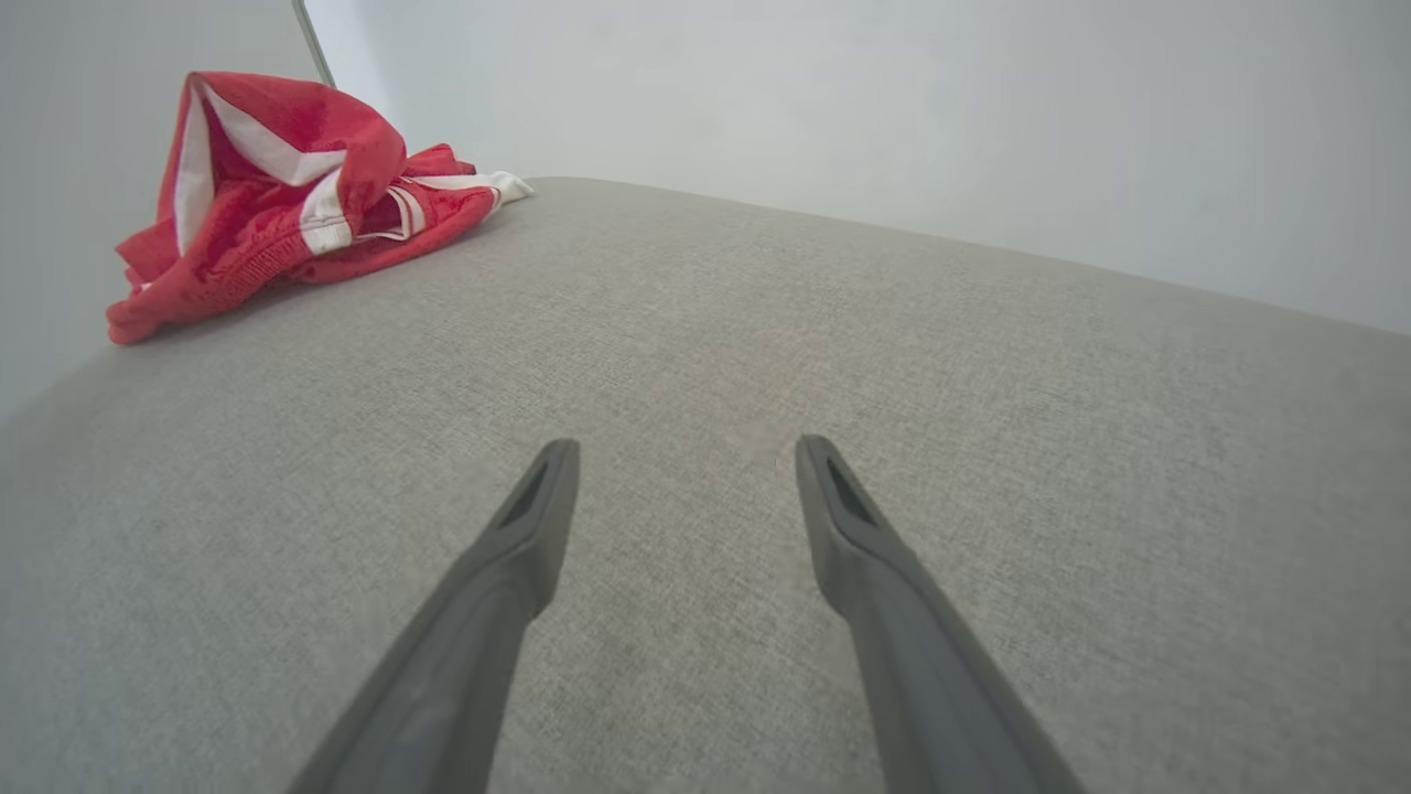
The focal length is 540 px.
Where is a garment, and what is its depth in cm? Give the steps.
Pixel: (277, 188)
Endpoints: (265, 75), (326, 283)
Size in pixels = sqrt((326 - 265)^2 + (283 - 75)^2) = 217 px
Actual size ≈ 12.4 cm
Distance from the camera = focal length * actual size / size in pixels = 540 * 12.4 / 217 = 30.9 cm
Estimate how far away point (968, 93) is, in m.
0.45
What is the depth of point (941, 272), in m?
0.29
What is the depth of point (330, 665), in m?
0.15
